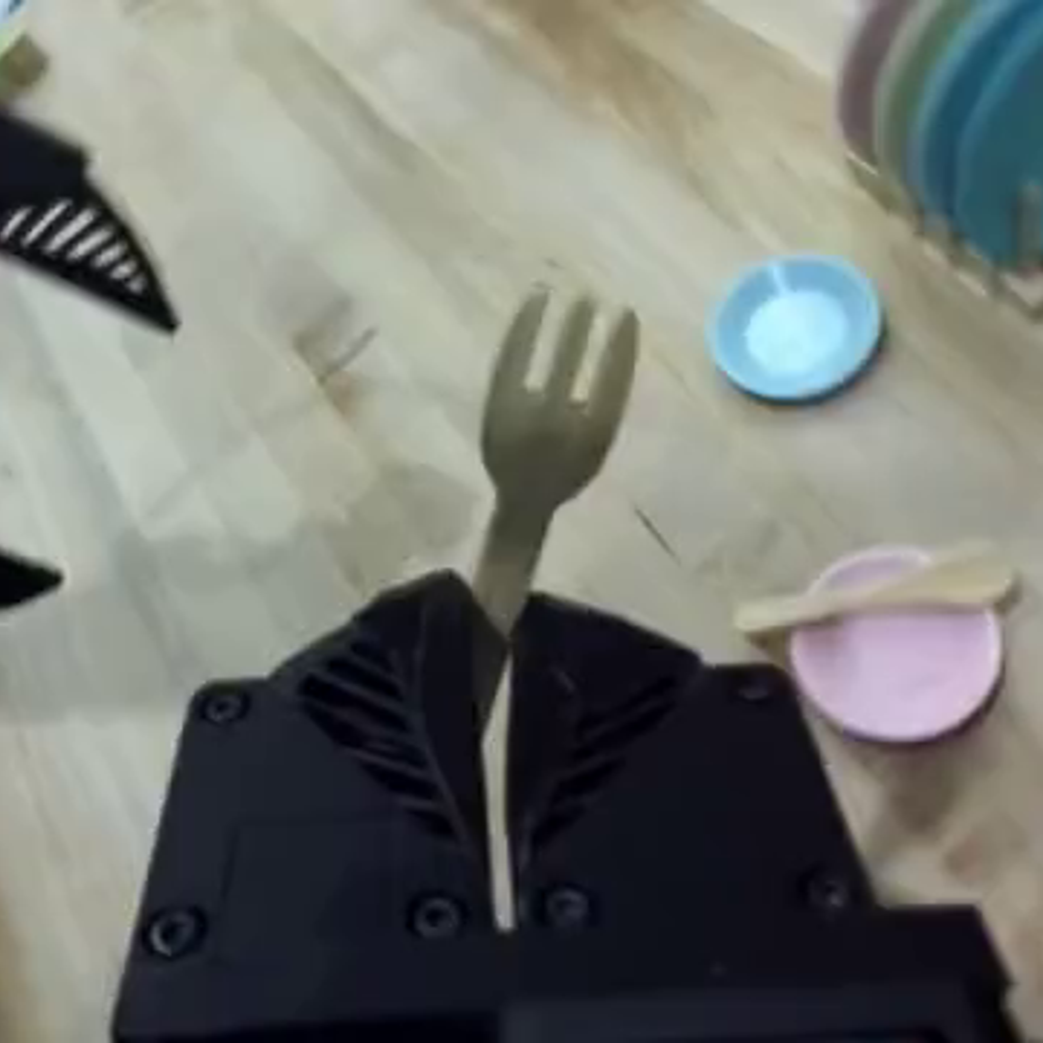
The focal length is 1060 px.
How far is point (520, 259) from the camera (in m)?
0.598
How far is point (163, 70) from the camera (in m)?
0.815
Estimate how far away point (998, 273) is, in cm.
46.7
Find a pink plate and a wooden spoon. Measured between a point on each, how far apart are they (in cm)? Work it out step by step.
Pink plate: pixel (893, 667), depth ≈ 42.6 cm
Wooden spoon: pixel (966, 580), depth ≈ 41.7 cm
Difference across the image ≈ 4.3 cm
Depth difference = 42.6 - 41.7 = 0.9 cm
Total distance = √(difference across the image² + depth difference²) = √(4.3² + 0.9²) = 4.4 cm
